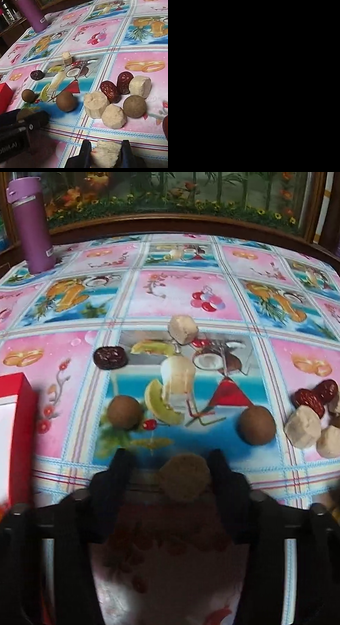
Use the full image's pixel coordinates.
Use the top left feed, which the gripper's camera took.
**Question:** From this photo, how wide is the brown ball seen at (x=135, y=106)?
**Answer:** 0.023m

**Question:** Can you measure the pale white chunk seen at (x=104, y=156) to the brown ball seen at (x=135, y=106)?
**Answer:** 0.057m

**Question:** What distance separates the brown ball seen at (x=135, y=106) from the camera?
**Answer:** The depth is 0.140m.

